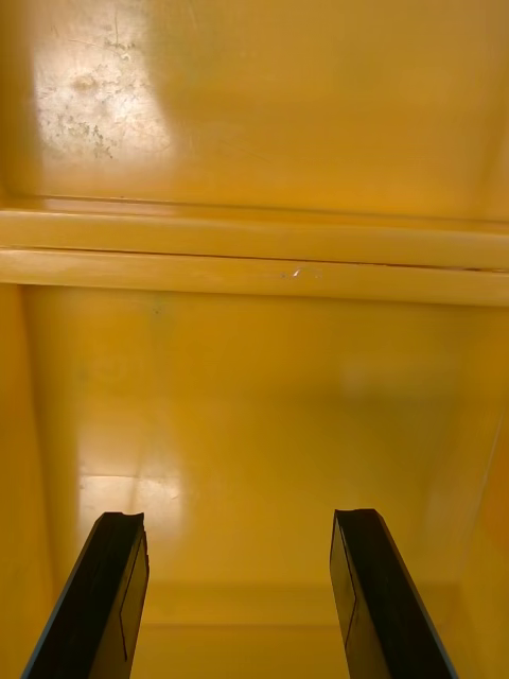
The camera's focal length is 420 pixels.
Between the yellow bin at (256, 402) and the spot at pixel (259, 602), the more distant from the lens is the spot at pixel (259, 602).
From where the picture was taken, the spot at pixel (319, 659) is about 0.306 m away.
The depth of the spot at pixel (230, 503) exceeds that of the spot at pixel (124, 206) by 0.061 m.
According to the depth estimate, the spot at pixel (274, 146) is 0.221 m from the camera.
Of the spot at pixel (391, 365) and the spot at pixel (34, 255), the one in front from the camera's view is the spot at pixel (34, 255).
